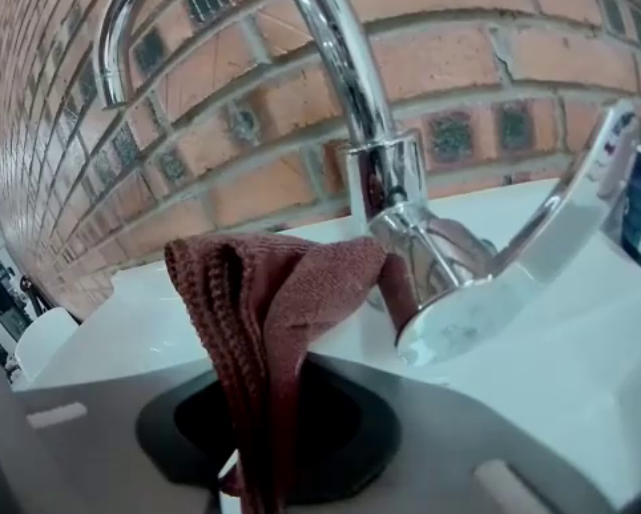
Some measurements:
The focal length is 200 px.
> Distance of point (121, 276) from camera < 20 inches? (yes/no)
Yes.
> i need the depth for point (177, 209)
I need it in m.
0.206 metres.
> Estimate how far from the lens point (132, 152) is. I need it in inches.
6.4 inches.
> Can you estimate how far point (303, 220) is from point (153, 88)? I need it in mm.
214 millimetres.
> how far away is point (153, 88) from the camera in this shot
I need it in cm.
12.2 centimetres.
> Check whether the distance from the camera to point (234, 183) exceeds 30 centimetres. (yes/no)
No.
